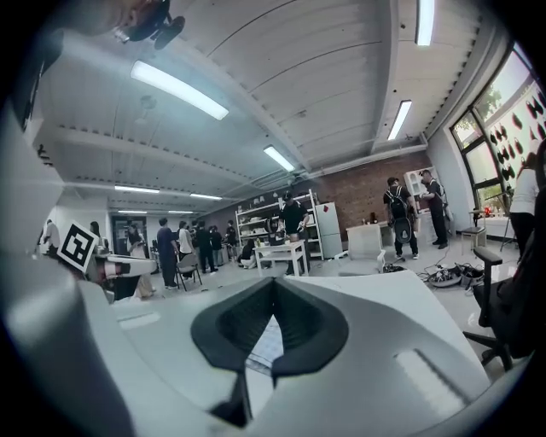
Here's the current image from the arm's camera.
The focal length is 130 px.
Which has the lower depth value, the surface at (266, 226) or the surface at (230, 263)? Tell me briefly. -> The closer one is the surface at (266, 226).
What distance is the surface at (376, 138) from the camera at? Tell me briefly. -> Close to 2.27 m.
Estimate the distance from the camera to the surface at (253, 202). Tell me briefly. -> 4.56 m from the camera.
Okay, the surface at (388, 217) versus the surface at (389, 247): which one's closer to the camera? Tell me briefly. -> Looks like the surface at (388, 217).
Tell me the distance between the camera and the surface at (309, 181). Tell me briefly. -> Depth: 4.17 m.
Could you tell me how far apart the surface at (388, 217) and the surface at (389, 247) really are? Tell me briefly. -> Roughly 1.12 m.
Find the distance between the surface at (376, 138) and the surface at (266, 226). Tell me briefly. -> My estimate is 3.18 m.
